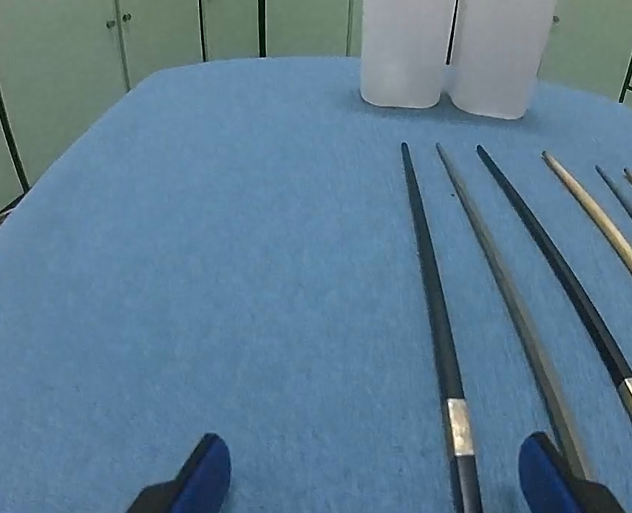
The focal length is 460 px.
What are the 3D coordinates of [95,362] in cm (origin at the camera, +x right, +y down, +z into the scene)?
(-8.7, 3.7, 15.9)

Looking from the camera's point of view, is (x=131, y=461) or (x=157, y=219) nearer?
(x=131, y=461)

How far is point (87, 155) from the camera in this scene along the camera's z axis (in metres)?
0.312

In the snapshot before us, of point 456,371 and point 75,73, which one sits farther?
point 75,73

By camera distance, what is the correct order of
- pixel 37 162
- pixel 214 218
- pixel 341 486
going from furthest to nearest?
pixel 37 162
pixel 214 218
pixel 341 486

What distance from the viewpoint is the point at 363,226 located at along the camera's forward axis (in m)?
0.220

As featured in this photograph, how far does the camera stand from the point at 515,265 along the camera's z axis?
195 mm

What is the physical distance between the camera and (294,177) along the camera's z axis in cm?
26.0

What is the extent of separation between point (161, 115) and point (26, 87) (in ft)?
3.798

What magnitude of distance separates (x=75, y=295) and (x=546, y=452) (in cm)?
19.6

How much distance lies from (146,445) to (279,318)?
0.226 ft

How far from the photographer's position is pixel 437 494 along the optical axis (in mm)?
114

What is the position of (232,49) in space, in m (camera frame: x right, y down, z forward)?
(-0.409, -0.973, 1.957)

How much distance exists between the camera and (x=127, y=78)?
57.81 inches

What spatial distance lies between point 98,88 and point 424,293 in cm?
155.7

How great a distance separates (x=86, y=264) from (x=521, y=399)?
202 mm

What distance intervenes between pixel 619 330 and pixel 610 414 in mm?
48

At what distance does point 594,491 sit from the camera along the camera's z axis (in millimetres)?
71

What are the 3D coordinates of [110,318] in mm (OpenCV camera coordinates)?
(-87, 23, 177)

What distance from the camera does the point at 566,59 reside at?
1.496 metres

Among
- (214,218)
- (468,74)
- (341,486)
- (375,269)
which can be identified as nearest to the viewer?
(341,486)

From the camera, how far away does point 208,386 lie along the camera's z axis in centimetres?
14.9

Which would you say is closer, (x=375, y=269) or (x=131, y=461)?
(x=131, y=461)
